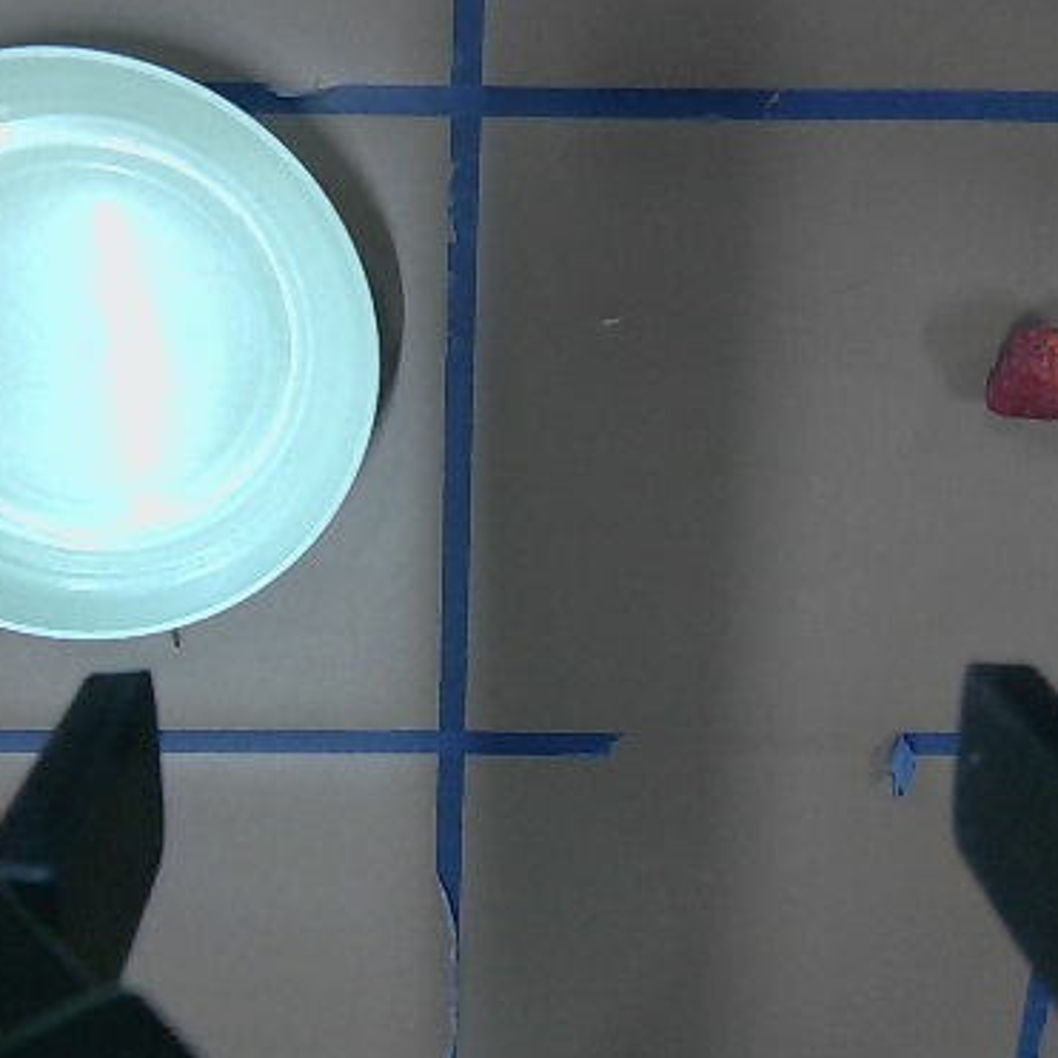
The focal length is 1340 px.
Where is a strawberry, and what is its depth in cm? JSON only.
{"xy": [1053, 369], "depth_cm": 43.1}
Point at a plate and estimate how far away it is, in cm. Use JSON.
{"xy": [72, 335], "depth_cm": 44.7}
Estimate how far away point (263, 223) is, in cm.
43.2
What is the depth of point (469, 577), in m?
0.480
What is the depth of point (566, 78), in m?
0.429
